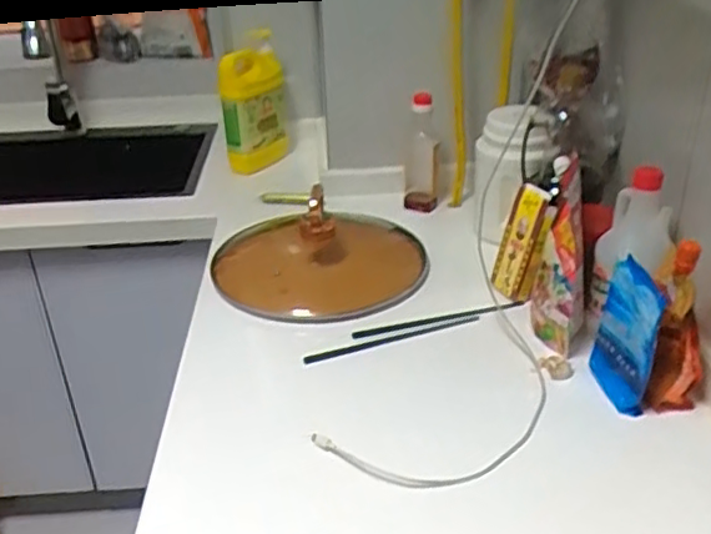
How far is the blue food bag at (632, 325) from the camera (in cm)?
76.2
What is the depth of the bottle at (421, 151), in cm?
118.5
